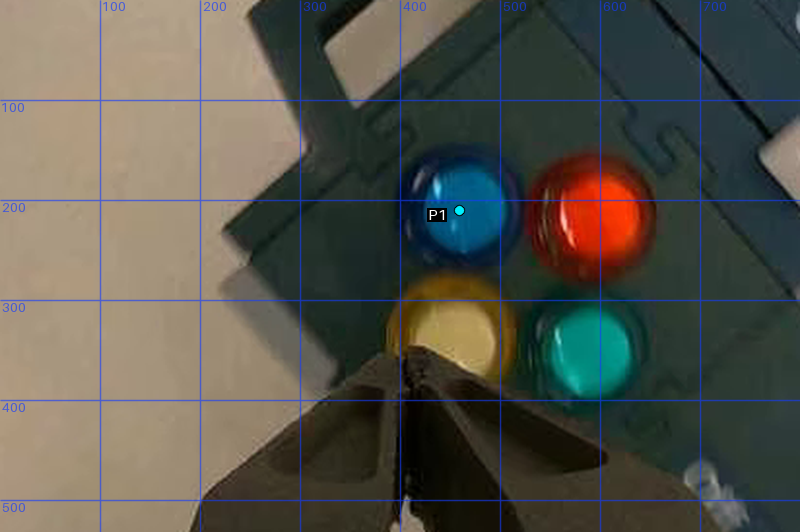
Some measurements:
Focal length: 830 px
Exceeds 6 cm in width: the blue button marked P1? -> Nope
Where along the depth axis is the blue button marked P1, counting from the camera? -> 20.2 cm
